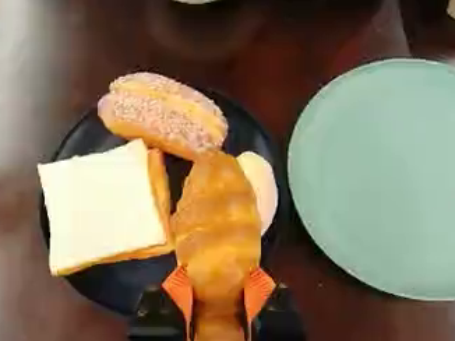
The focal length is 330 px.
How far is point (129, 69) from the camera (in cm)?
40.4
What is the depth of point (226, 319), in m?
0.168
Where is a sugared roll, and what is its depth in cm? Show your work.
Position in the image: (154, 108)
Opposite edges: (107, 94), (225, 135)
Apparent span = √((225 - 107)² + (135 - 94)²) = 125 px
Real span ≈ 12.4 cm
Depth = focal length · real span / apparent span = 330 · 12.4 / 125 = 32.7 cm
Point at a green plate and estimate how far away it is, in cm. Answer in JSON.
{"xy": [420, 178], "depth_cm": 34.6}
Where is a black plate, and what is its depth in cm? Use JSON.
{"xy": [113, 285], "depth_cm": 33.2}
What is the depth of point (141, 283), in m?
0.332
